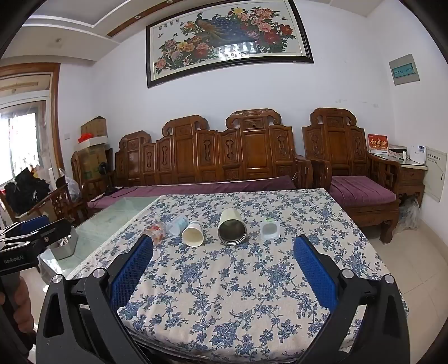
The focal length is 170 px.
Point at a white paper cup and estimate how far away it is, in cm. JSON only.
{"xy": [192, 235], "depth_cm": 53.6}
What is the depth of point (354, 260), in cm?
34.5
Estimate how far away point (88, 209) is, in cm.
144.3
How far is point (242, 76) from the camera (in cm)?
141.3
